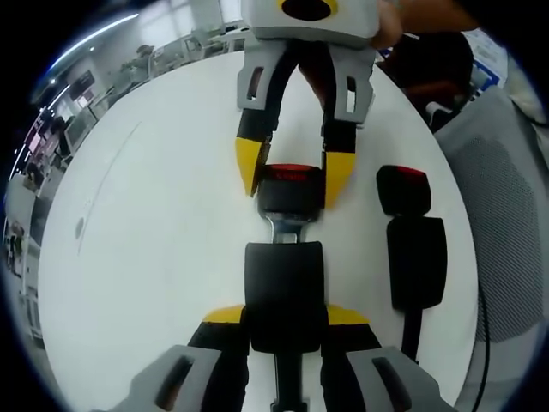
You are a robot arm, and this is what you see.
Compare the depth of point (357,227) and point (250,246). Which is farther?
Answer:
point (357,227)
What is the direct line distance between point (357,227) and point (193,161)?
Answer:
approximately 18.5 cm
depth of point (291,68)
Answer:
approximately 10.6 cm
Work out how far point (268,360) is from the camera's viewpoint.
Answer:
approximately 10.9 cm
